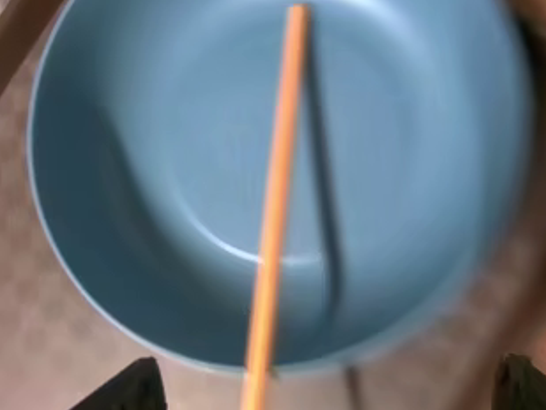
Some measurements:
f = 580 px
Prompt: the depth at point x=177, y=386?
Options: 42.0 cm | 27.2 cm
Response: 27.2 cm

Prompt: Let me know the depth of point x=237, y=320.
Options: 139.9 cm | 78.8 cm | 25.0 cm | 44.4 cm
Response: 25.0 cm

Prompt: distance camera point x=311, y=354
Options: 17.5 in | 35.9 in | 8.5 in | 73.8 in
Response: 8.5 in

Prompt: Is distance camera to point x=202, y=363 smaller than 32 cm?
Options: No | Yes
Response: Yes

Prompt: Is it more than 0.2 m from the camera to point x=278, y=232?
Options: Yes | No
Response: Yes

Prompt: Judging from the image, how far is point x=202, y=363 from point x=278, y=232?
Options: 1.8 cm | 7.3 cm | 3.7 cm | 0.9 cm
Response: 7.3 cm

